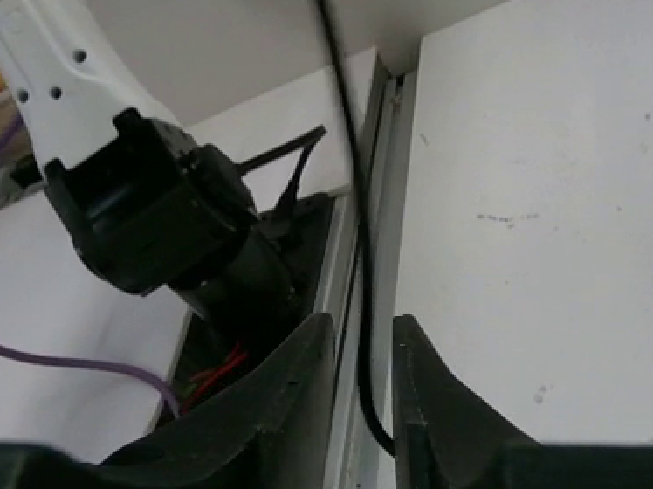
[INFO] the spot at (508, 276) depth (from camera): 36.5 cm
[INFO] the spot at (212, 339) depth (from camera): 46.1 cm
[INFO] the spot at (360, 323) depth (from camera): 41.7 cm
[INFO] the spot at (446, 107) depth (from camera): 51.2 cm
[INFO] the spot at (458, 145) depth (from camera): 47.0 cm
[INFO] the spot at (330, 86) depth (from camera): 61.6 cm
